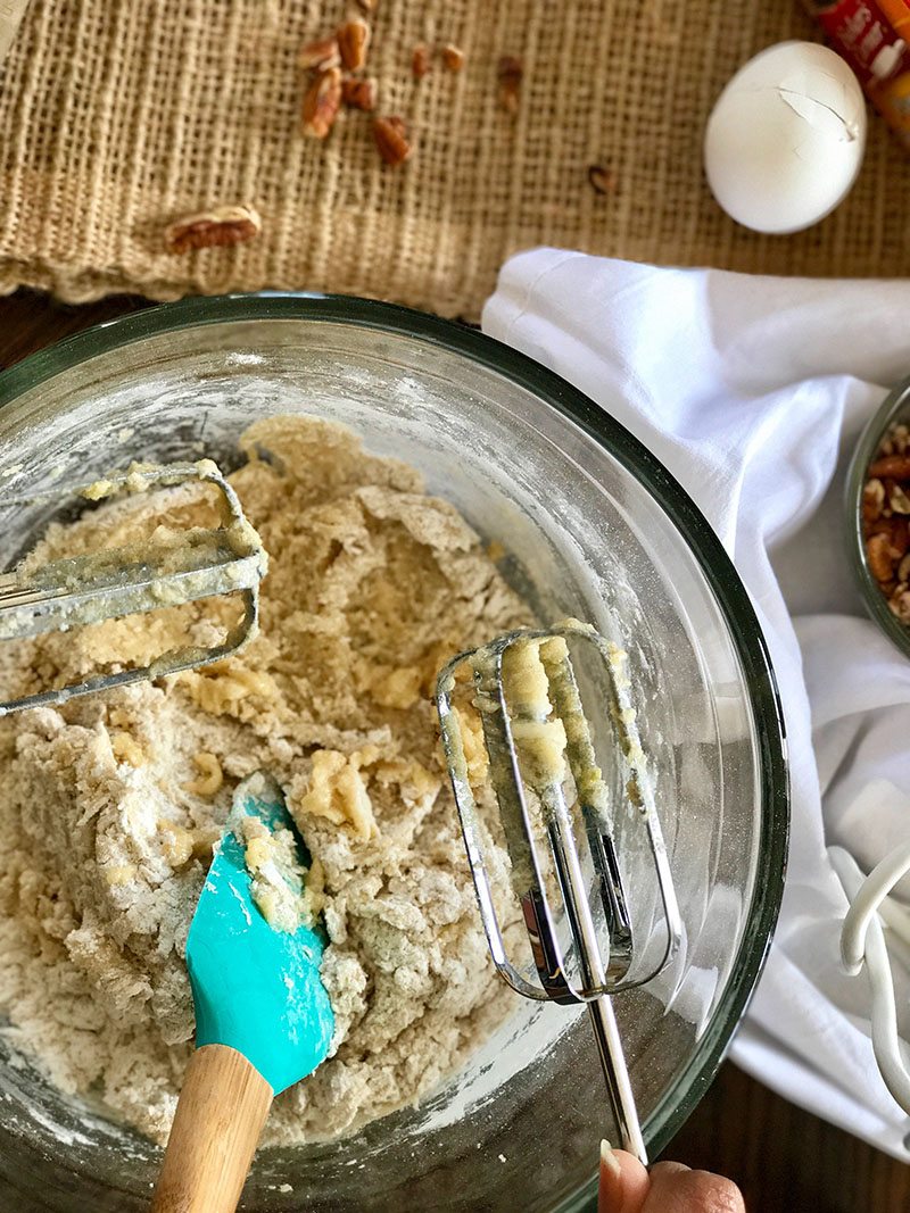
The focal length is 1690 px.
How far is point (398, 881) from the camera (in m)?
0.444
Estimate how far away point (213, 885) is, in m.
0.424
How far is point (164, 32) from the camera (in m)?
0.491
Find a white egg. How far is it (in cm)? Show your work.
Location: (785, 138)
Opposite edges: (753, 227), (819, 48)
Span in the image = √((819 − 753)² + (227 − 48)²) = 191 px
True span ≈ 5.3 cm
Distance = focal length × true span ÷ span in the image = 1690 × 5.3 ÷ 191 = 46.9 cm
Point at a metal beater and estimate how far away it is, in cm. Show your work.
Location: (557, 828)
Opposite edges: (516, 631), (640, 1159)
Span in the image = √((640 − 516)² + (1159 − 631)²) = 542 px
True span ≈ 13.6 cm
Distance = focal length × true span ÷ span in the image = 1690 × 13.6 ÷ 542 = 42.4 cm
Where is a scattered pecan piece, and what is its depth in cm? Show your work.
Location: (213, 229)
Opposite edges: (164, 239), (261, 219)
Span in the image = √((261 − 164)² + (239 − 219)²) = 99 px
True span ≈ 2.9 cm
Distance = focal length × true span ÷ span in the image = 1690 × 2.9 ÷ 99 = 49.5 cm
